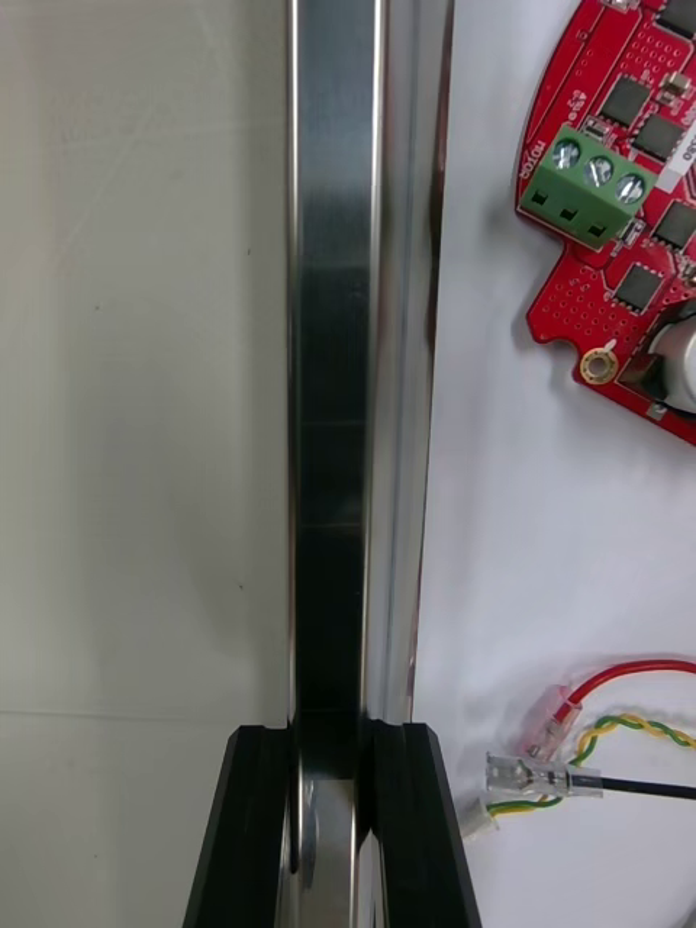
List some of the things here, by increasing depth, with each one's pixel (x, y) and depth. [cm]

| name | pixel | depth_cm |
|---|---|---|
| red circuit board | [605, 41] | 8.6 |
| black wire | [579, 780] | 11.5 |
| red wire | [582, 692] | 11.7 |
| yellow green twisted wire | [587, 741] | 12.1 |

